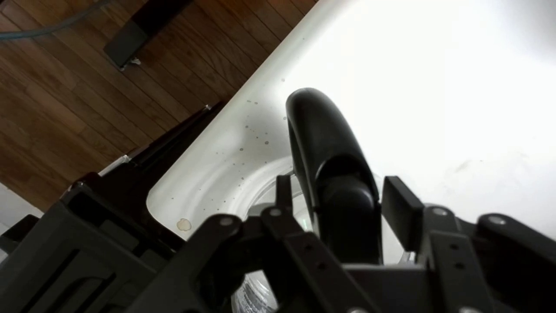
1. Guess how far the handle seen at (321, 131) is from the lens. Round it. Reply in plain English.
In camera coordinates, the handle seen at (321, 131) has a depth of 0.17 m.
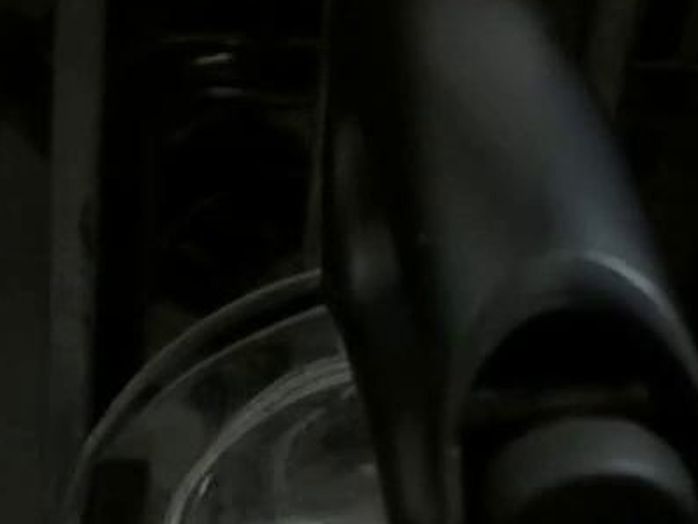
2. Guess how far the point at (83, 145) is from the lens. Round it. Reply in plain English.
In camera coordinates, the point at (83, 145) has a depth of 0.25 m.
